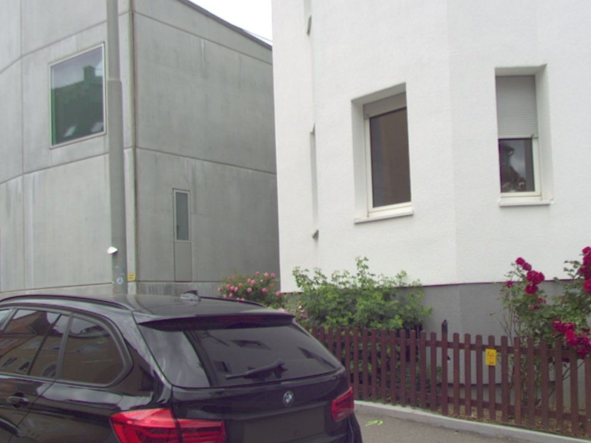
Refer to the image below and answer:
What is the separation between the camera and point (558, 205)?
669 cm

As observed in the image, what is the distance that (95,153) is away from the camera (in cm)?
1402

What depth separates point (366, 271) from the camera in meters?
7.56

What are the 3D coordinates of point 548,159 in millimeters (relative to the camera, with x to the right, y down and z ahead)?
(2973, -697, 6973)

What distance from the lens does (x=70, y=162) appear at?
1443 cm

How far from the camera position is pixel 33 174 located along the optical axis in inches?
598

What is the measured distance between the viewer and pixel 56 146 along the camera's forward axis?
48.9 feet

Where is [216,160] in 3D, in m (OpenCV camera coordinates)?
(-1.96, -1.46, 14.99)

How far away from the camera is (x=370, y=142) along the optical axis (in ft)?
26.5

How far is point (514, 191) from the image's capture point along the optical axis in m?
7.07

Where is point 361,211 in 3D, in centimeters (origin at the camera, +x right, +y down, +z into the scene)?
(88, -12, 784)

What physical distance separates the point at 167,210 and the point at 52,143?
370 centimetres

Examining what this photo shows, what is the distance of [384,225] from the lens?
7.40m

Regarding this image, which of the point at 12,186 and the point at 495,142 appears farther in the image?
the point at 12,186

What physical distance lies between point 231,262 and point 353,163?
25.3ft

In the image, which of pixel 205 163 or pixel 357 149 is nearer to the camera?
pixel 357 149

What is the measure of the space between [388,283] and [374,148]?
1848 mm

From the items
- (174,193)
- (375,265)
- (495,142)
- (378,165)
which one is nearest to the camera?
(495,142)

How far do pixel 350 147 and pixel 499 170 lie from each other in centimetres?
198

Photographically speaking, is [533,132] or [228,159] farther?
[228,159]

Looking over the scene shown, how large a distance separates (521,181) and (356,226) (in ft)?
6.83

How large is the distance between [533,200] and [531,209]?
418mm

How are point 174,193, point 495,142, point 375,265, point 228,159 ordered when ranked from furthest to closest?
point 228,159
point 174,193
point 375,265
point 495,142
